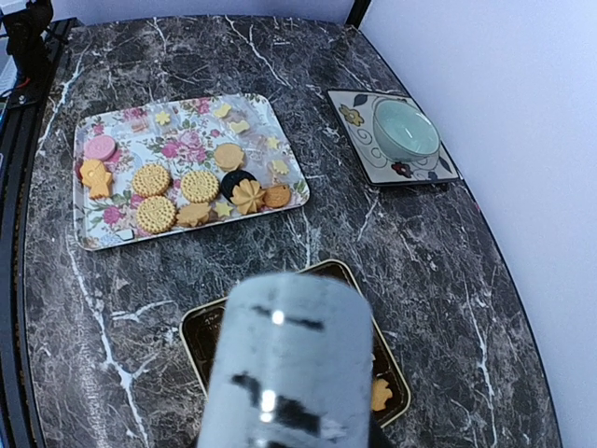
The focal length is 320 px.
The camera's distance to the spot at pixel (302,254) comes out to 389 millimeters.
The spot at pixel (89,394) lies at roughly 250 millimeters from the camera.
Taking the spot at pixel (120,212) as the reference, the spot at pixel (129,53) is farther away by 137 millimeters.
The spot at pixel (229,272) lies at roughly 354 millimeters from the camera.
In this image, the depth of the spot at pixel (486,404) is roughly 349 millimeters.
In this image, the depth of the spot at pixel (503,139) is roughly 469 millimeters.
